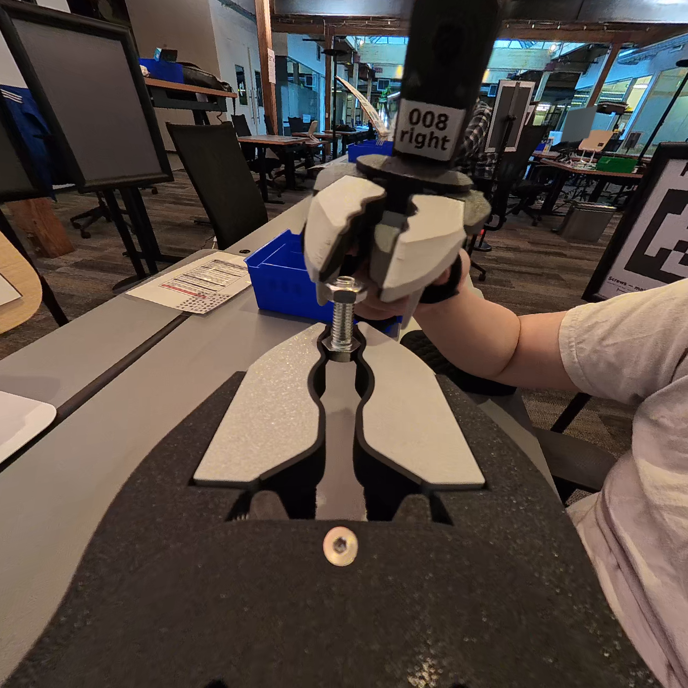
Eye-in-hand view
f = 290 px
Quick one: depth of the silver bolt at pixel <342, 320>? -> 10.6 centimeters
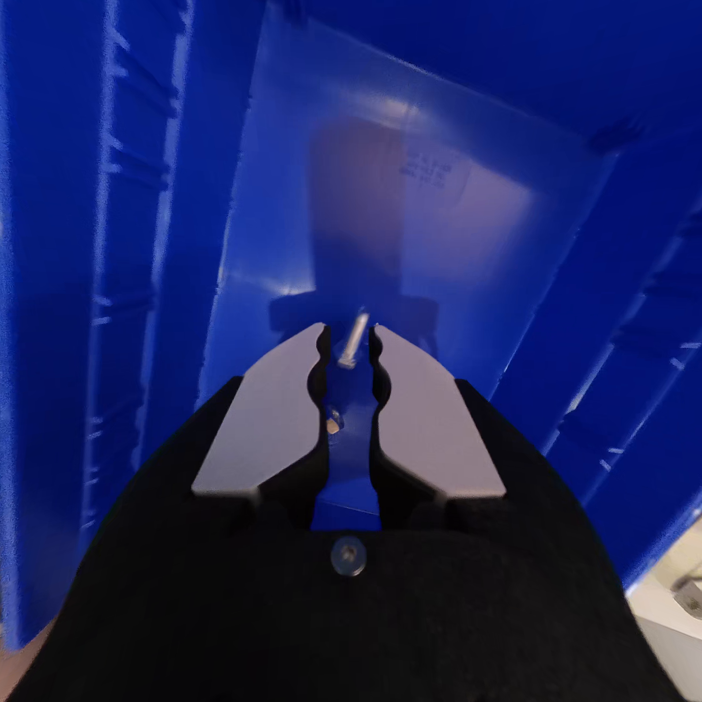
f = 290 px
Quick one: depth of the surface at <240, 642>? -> 4.0 centimeters
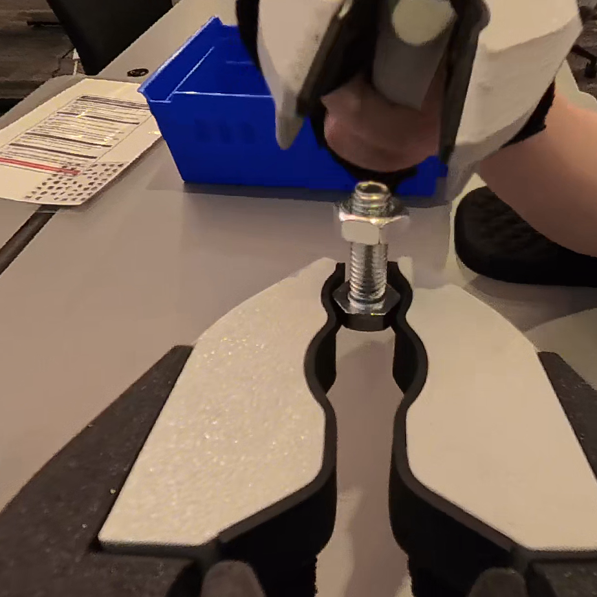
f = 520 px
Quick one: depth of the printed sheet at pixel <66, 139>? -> 66.2 centimeters
